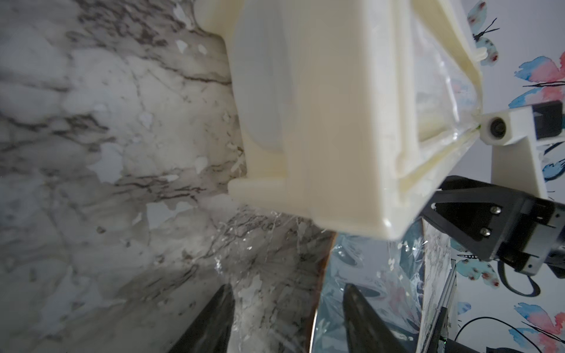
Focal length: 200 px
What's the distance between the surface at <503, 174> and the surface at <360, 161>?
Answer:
9.2in
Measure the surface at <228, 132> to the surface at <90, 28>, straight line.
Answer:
2.2in
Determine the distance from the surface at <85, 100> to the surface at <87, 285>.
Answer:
2.3in
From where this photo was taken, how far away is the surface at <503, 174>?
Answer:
7.3in
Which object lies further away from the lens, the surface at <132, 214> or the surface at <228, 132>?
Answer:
The surface at <228, 132>
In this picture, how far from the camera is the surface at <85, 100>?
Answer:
2.6in
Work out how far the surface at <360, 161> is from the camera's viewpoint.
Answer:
1.7in
